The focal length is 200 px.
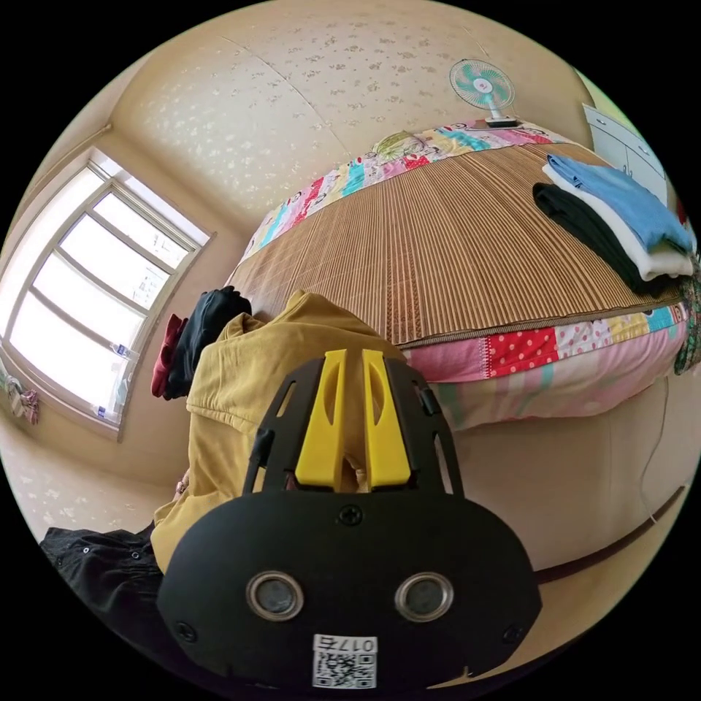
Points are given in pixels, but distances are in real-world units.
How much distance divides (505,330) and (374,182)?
96.3 cm

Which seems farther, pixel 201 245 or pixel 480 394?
pixel 201 245

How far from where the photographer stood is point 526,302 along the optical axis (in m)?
0.25

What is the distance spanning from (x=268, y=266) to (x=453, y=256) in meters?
0.84

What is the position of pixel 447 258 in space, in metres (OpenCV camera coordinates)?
(0.200, -0.205, 0.369)

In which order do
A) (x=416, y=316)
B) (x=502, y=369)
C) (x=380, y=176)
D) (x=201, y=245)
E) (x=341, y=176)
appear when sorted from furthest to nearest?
(x=201, y=245) → (x=341, y=176) → (x=380, y=176) → (x=416, y=316) → (x=502, y=369)

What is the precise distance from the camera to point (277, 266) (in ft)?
2.68

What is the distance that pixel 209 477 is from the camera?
28.2 centimetres

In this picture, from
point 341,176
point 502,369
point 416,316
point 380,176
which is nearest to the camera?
point 502,369

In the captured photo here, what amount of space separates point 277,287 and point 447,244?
1.948 ft

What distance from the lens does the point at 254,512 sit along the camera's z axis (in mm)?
43

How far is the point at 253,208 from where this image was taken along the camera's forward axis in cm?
157.0

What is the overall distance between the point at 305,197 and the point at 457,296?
152.0 cm

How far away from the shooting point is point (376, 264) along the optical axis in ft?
1.56

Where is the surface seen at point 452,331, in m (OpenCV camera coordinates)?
(0.161, -0.042, 0.300)

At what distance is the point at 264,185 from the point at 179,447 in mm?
2343

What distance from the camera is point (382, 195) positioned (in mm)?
656

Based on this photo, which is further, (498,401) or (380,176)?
(380,176)

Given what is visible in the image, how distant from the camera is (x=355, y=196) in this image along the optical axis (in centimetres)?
77.2

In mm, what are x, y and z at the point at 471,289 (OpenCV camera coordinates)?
(212, -119, 312)

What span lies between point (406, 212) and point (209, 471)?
80.8 cm

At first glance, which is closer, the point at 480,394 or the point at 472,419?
the point at 480,394

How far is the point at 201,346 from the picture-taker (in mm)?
527
